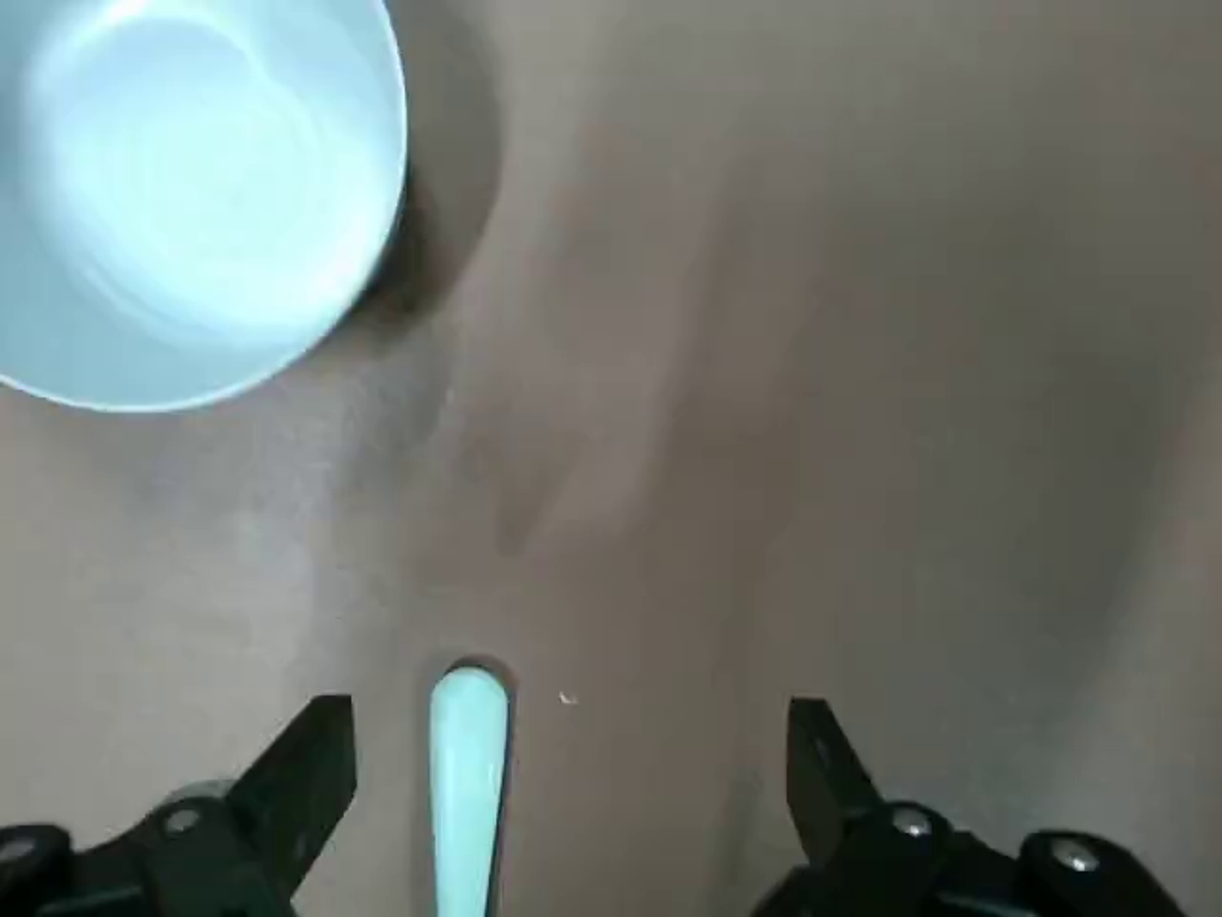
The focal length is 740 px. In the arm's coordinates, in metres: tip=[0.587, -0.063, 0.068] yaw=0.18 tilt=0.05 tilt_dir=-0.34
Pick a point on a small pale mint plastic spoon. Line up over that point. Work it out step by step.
Small pale mint plastic spoon: pixel (468, 717)
Going straight down, the gripper lands at: (579, 603)
Error right in the image ≈ -0.033 m
Error up in the image ≈ -0.033 m
Image right, in the arm's axes = (cos(yaw), sin(yaw)) = (cos(0.18), sin(0.18)) = (0.984, 0.179)
Image up, in the arm's axes = (-sin(yaw), cos(yaw)) = (-0.179, 0.984)
Move = error right × image right + error up × image up = -0.033 × (0.984, 0.179) + (-0.033) × (-0.179, 0.984) = (-0.027, -0.038) m
Target = tip + move = (0.587, -0.063) + (-0.027, -0.038) = (0.560, -0.101) m
Distance to move = √((-0.027)² + (-0.038)²) = 0.047 m
Lined up to begin with (within 0.02 m)? 0.047 ≥ 0.02, so no
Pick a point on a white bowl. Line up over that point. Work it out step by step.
White bowl: pixel (205, 151)
Going straight down, the gripper lands at: (579, 603)
Error right in the image ≈ -0.097 m
Error up in the image ≈ 0.127 m
Image right, in the arm's axes = (cos(yaw), sin(yaw)) = (cos(0.18), sin(0.18)) = (0.984, 0.179)
Image up, in the arm's axes = (-sin(yaw), cos(yaw)) = (-0.179, 0.984)
Move = error right × image right + error up × image up = -0.097 × (0.984, 0.179) + 0.127 × (-0.179, 0.984) = (-0.118, 0.108) m
Target = tip + move = (0.587, -0.063) + (-0.118, 0.108) = (0.469, 0.045) m
Distance to move = √((-0.118)² + 0.108²) = 0.160 m
Lined up to begin with (within 0.02 m)? 0.160 ≥ 0.02, so no
